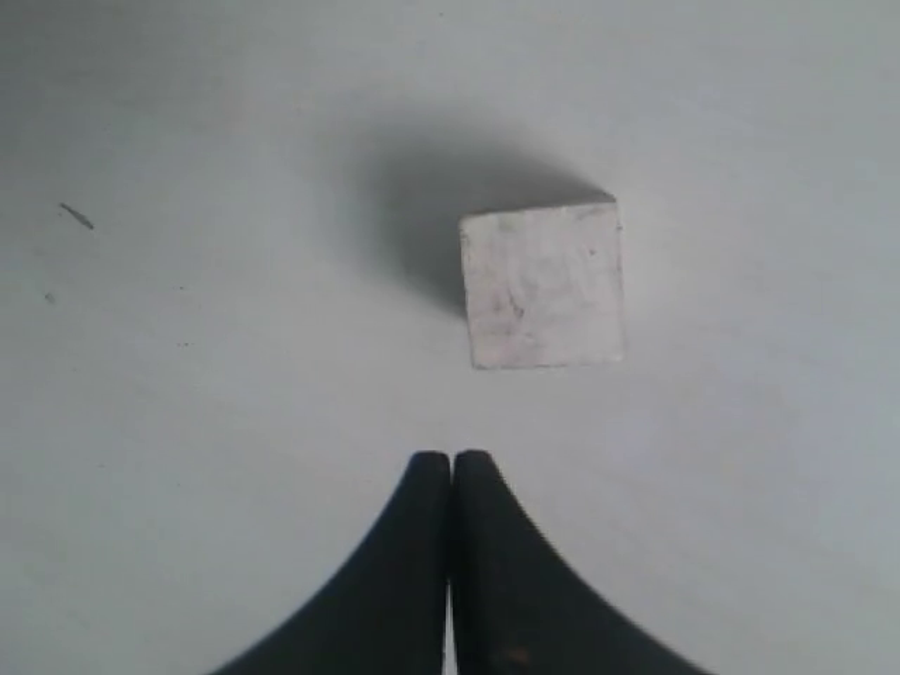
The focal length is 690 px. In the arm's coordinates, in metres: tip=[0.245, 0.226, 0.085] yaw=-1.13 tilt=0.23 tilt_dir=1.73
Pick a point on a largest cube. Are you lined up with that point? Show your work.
Largest cube: pixel (542, 267)
Going straight down, the gripper lands at: (492, 374)
Error right in the image ≈ 0.011 m
Error up in the image ≈ 0.028 m
Image right, in the arm's axes = (cos(yaw), sin(yaw)) = (cos(-1.13), sin(-1.13)) = (0.427, -0.904)
Image up, in the arm's axes = (-sin(yaw), cos(yaw)) = (0.904, 0.427)
Move = error right × image right + error up × image up = 0.011 × (0.427, -0.904) + 0.028 × (0.904, 0.427) = (0.030, 0.002) m
Target = tip + move = (0.245, 0.226) + (0.030, 0.002) = (0.275, 0.228) m
Distance to move = √(0.030² + 0.002²) = 0.030 m
Lined up (within 0.02 m)? 0.030 ≥ 0.02, so no
